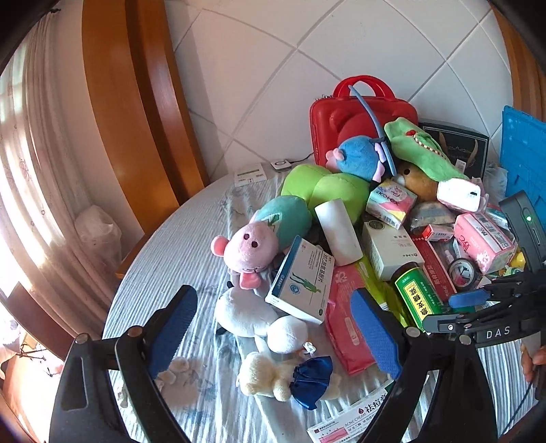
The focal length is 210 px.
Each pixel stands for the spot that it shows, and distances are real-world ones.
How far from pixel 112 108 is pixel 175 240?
619 millimetres

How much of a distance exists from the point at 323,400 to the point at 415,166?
0.413m

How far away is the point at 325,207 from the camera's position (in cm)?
29.8

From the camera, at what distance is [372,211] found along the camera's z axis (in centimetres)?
33.3

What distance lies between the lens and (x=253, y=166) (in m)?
0.747

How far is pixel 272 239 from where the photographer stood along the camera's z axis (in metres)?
0.287

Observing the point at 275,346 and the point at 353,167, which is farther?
the point at 353,167

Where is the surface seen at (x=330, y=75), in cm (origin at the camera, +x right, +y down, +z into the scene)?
(19.5, -51.3, 53.7)

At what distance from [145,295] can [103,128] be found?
737 millimetres

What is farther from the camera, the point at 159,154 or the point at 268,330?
the point at 159,154

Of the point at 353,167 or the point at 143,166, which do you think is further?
the point at 143,166

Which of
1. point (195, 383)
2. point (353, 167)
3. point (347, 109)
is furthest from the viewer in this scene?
point (347, 109)

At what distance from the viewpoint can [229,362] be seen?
8.91 inches

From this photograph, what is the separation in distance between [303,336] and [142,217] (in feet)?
2.996

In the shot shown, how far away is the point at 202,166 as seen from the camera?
75.1 centimetres

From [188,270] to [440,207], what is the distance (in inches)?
19.44

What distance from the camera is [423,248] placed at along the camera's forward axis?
278 millimetres

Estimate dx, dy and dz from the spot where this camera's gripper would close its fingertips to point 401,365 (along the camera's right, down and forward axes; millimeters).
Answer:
(48, 16, -76)

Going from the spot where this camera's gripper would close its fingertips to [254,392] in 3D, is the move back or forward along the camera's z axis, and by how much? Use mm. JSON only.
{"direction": "forward", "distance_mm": 26}

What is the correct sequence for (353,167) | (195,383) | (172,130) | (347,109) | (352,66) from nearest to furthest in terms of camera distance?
(195,383)
(353,167)
(347,109)
(352,66)
(172,130)

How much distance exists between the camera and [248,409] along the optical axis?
171 mm

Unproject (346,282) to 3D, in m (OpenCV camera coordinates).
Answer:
(0.103, 0.071, 0.267)

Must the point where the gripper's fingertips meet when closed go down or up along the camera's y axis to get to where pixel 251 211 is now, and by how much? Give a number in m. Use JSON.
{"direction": "up", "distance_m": 0.082}

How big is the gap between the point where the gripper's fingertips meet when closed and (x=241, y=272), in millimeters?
197

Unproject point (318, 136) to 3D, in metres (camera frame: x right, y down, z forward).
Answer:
(0.117, -0.230, 0.470)

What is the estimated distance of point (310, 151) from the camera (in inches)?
28.41

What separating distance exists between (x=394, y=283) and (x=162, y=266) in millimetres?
434
